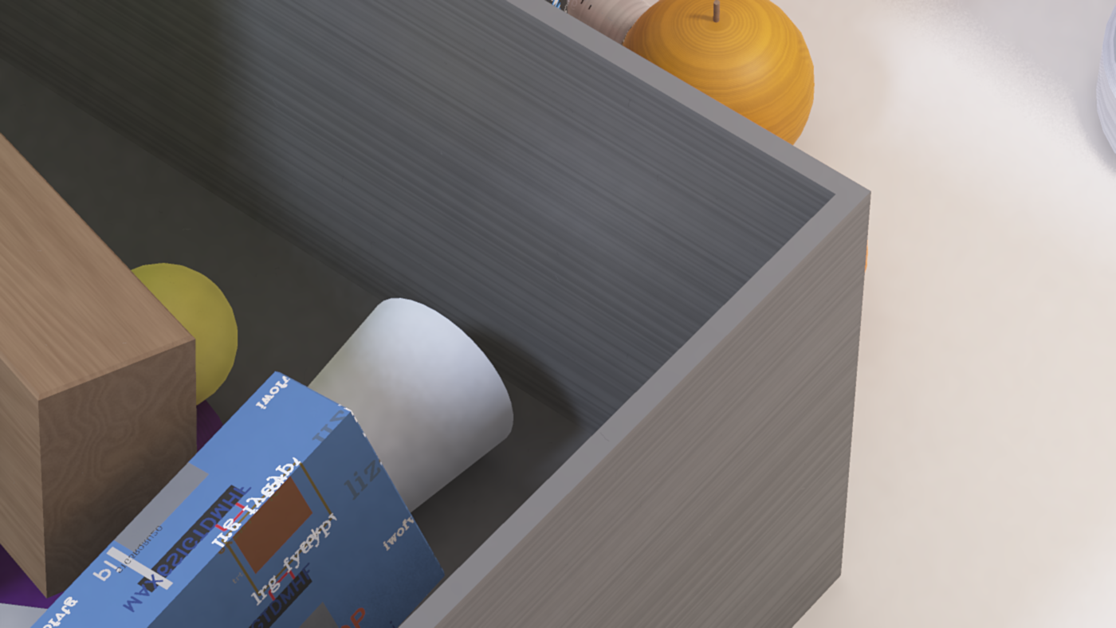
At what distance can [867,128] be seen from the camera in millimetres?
1654

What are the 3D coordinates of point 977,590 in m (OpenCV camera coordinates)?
(0.157, 0.103, 1.507)

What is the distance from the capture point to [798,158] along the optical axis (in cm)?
135.1

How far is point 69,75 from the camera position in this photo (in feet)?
5.405

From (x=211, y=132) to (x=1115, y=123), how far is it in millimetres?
364

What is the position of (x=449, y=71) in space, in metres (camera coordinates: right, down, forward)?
(-0.039, -0.087, 1.452)

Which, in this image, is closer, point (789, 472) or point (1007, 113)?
point (789, 472)

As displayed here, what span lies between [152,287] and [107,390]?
21.1 centimetres

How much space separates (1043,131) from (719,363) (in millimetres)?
383

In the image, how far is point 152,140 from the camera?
163.6 cm

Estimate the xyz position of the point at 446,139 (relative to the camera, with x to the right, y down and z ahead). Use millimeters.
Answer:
(-41, -64, 1483)

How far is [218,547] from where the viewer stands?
1275 mm

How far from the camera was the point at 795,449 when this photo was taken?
4.614 ft

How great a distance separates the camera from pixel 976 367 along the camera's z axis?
1574 mm

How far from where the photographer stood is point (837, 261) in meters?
1.349

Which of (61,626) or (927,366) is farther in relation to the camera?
(927,366)

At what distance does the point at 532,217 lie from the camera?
4.851ft

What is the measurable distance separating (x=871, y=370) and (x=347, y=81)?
23.9 cm

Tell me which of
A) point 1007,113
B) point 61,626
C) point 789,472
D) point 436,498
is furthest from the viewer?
point 1007,113

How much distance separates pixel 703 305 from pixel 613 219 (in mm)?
45

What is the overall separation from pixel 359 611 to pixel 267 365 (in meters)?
0.259

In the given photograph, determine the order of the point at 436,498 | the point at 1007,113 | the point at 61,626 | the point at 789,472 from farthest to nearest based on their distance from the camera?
the point at 1007,113 → the point at 436,498 → the point at 789,472 → the point at 61,626

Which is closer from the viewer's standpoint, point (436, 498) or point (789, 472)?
point (789, 472)
